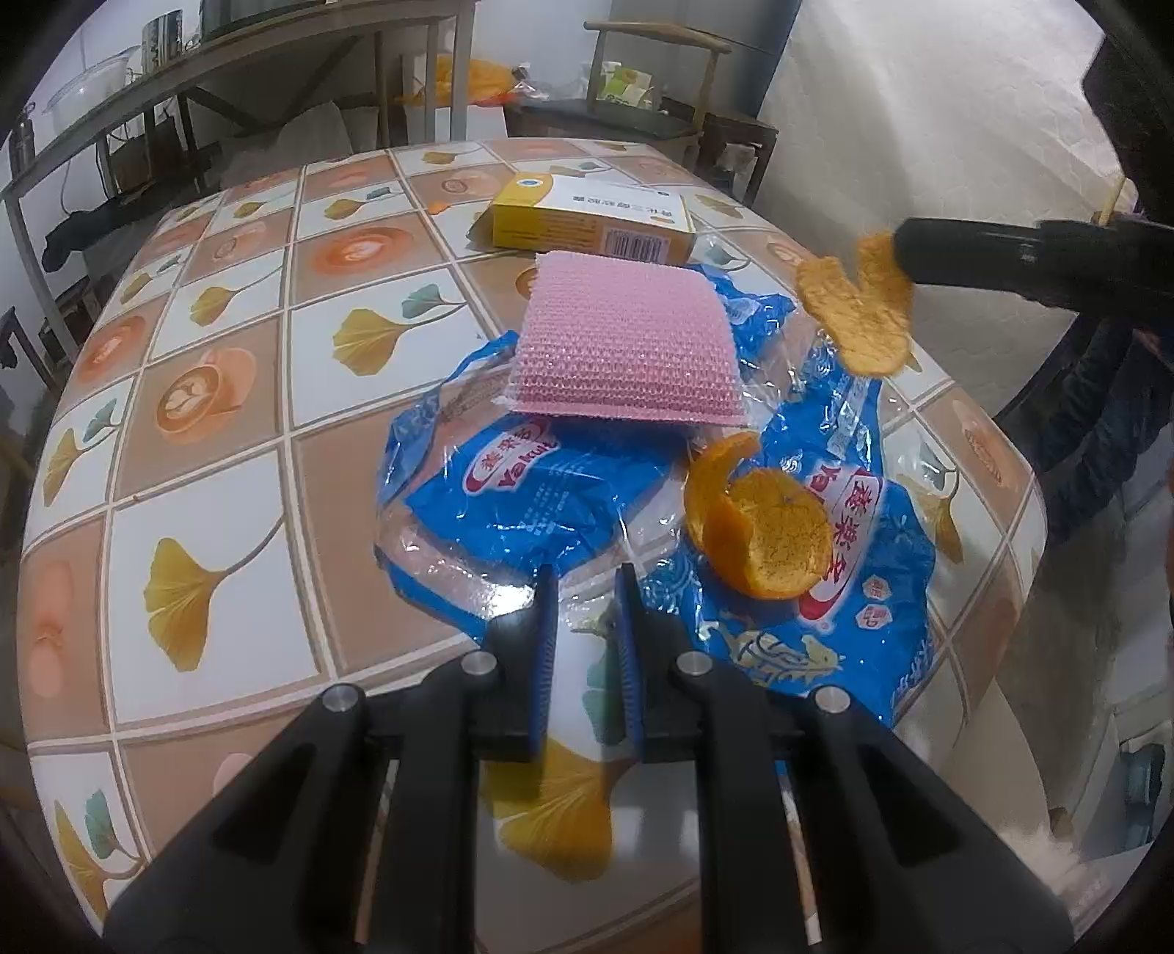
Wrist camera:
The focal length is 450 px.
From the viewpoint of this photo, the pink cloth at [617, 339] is 15.5 centimeters away.
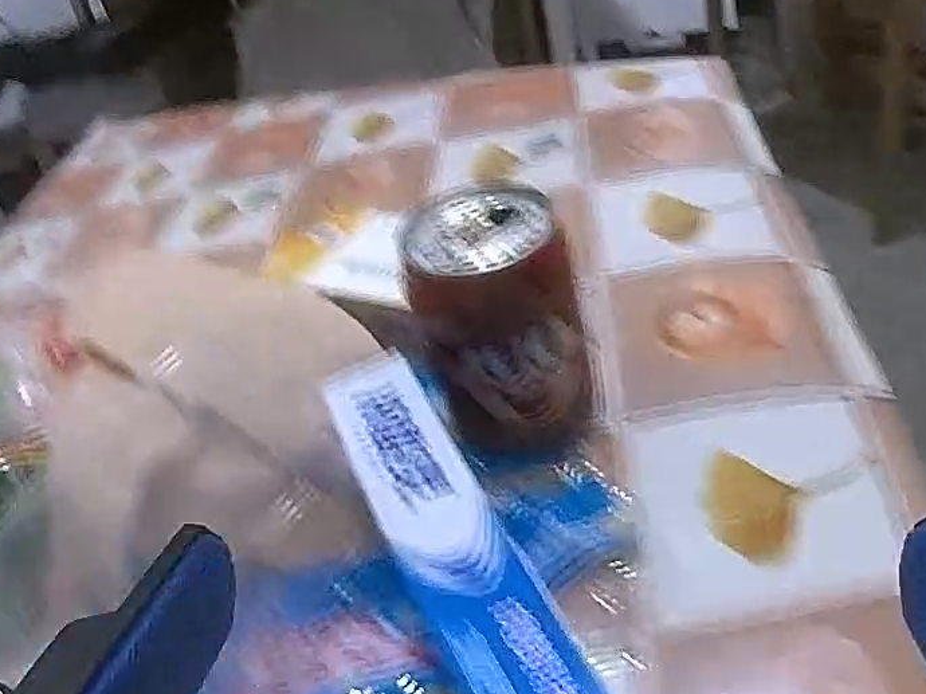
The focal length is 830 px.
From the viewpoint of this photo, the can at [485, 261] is 28.2 centimeters away.
